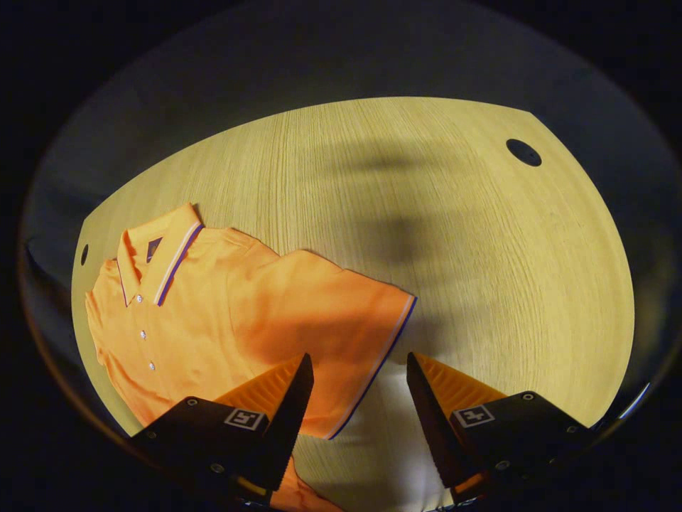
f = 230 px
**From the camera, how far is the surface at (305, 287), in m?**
0.168

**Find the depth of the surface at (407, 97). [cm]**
24.5

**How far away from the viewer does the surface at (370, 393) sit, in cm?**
13.5

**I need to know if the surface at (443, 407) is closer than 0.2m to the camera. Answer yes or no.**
yes

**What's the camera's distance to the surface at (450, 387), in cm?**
8.7

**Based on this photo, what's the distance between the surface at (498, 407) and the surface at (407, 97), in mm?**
383

